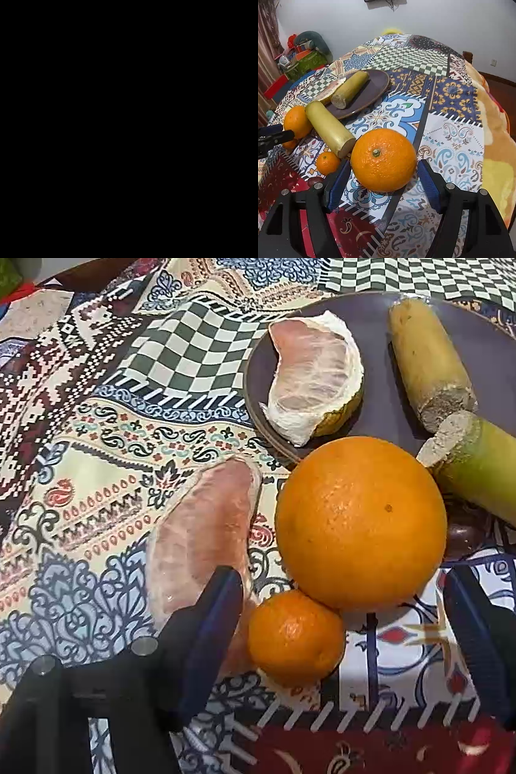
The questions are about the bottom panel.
**Depth estimate for the patchwork quilt at 235,285, please. Round it.**
Approximately 11 in

**Depth estimate for the point at 398,768, please. Round it.**
Approximately 4 in

**Depth estimate for the point at 187,669, please. Round it.**
Approximately 3 in

